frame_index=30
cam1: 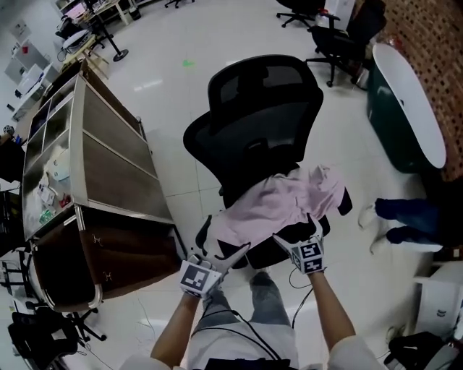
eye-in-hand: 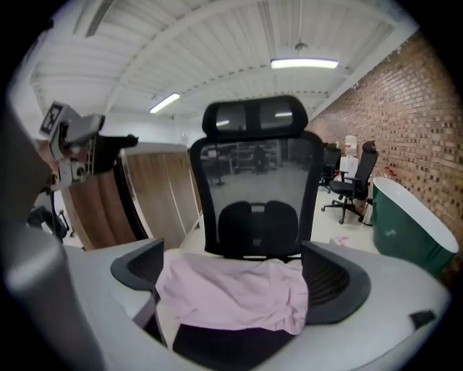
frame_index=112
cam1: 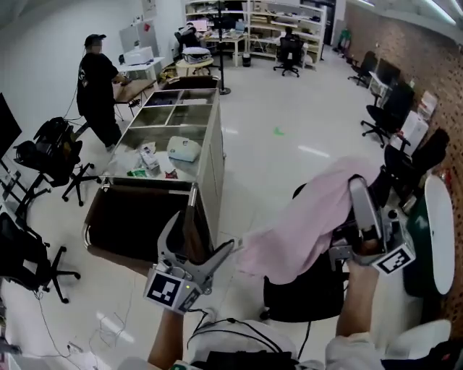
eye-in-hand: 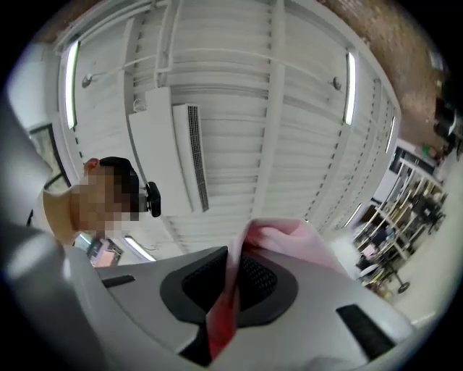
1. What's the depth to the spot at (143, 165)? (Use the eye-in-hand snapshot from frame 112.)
1.06 metres.
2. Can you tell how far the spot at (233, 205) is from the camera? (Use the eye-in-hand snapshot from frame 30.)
0.41 metres.
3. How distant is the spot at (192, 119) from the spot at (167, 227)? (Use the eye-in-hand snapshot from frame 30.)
5.69 metres.
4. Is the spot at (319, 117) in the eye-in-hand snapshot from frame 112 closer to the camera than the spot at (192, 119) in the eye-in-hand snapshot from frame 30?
Yep.
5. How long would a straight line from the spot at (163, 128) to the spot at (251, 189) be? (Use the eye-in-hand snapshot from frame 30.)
4.92 metres.
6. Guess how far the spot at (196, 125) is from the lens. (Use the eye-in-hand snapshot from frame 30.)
5.29 metres.
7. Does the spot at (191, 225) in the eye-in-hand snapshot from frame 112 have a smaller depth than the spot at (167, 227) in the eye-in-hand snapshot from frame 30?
Nope.
